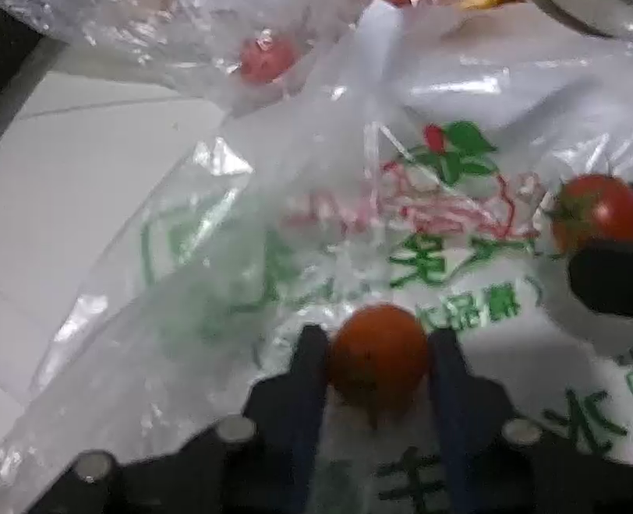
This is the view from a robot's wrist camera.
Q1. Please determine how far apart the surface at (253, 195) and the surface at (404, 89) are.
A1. Approximately 5.4 centimeters.

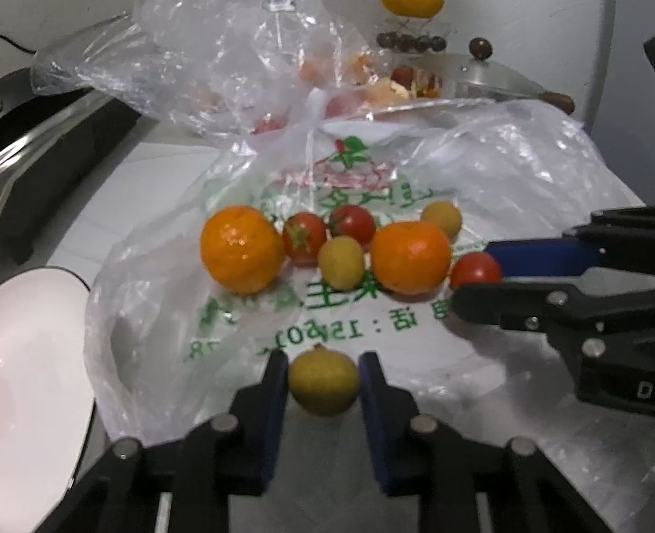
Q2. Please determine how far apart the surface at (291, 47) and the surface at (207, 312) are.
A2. Approximately 25.7 centimeters.

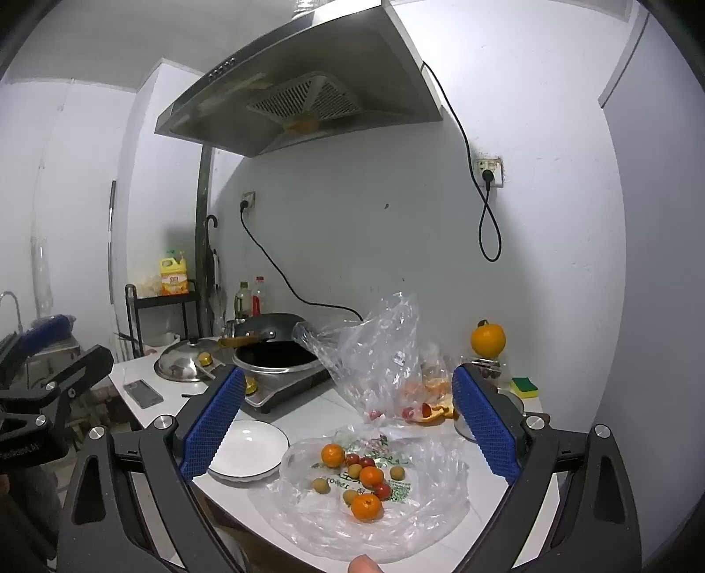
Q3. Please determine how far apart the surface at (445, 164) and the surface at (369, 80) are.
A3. Approximately 34.7 centimeters.

